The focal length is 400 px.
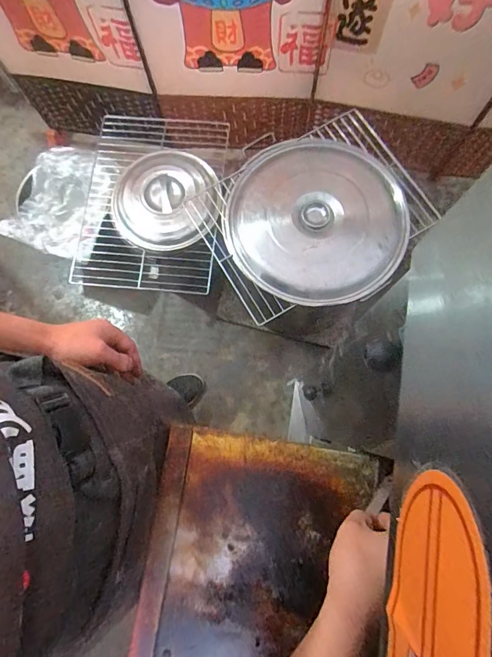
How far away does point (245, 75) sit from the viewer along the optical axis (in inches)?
46.03

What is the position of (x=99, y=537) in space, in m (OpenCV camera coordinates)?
(-0.131, 0.187, 0.360)

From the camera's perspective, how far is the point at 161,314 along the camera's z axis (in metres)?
1.495

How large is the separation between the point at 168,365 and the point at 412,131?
1115 mm

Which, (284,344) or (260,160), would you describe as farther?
(284,344)

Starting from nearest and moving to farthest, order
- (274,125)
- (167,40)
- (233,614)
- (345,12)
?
1. (233,614)
2. (345,12)
3. (167,40)
4. (274,125)

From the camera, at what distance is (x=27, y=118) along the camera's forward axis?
1690 mm

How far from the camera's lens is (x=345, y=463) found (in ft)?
1.730

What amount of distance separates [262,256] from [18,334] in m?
0.687

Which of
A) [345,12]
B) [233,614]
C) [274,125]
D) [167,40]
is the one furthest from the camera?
[274,125]

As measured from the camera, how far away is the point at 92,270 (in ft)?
3.813

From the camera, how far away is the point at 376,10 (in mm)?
957

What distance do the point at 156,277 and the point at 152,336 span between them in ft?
1.206

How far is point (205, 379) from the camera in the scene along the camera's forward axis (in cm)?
143.9

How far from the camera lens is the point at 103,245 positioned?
1.174m

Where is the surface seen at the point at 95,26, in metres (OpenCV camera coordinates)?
(-0.415, -0.831, 1.105)

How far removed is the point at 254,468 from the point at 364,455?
14.6 centimetres

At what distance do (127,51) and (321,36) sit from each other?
1.821ft

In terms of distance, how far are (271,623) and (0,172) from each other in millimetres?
1887

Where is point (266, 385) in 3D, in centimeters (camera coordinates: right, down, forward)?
(7.1, 20.2, 141.5)

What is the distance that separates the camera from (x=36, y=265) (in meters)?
1.600

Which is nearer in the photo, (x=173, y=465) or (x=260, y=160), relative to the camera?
(x=173, y=465)

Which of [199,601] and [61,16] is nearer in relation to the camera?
[199,601]
